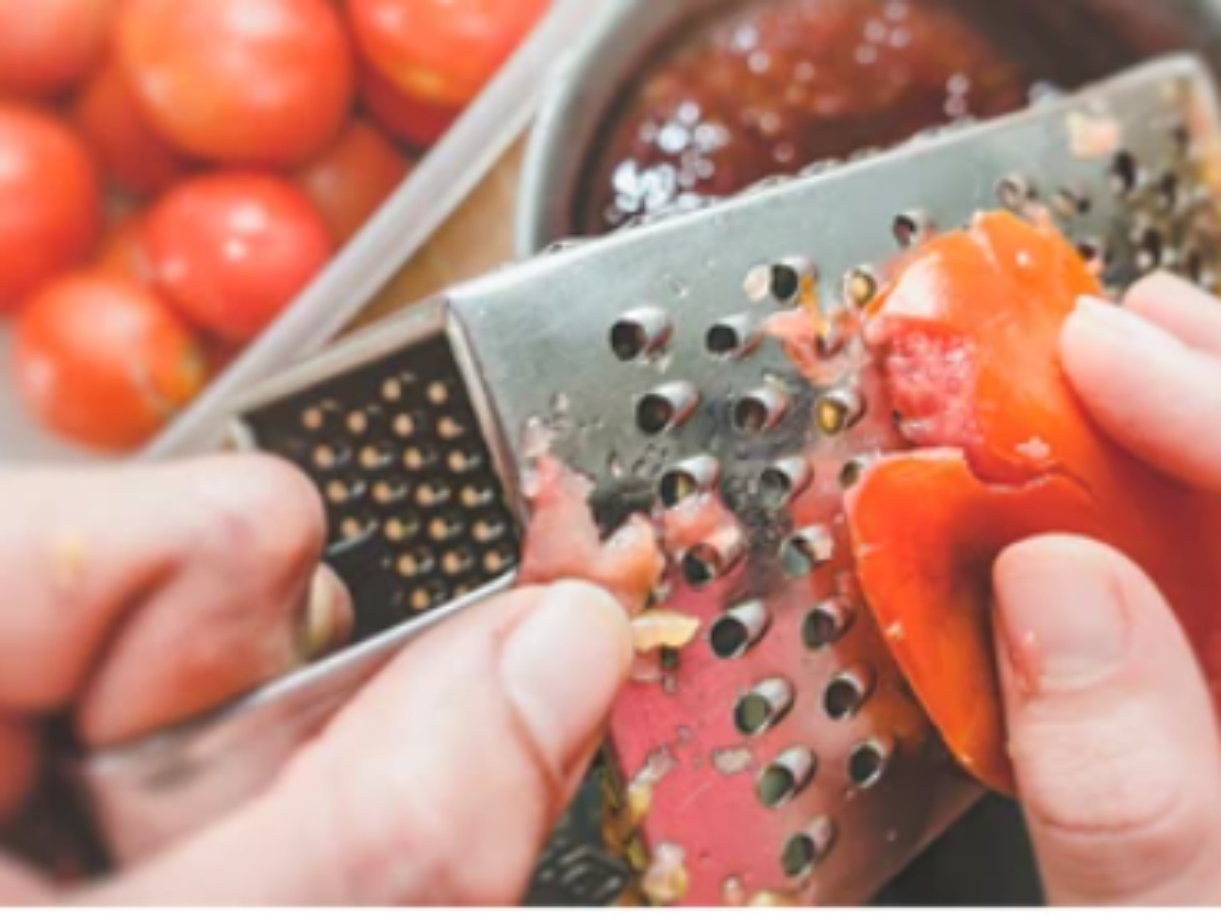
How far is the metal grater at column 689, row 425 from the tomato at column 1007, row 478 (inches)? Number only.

1.8

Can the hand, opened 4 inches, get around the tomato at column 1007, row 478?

yes

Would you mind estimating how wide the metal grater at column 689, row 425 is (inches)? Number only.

3.5

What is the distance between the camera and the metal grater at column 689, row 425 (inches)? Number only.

8.7

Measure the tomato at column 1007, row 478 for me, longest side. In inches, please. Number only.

2.9

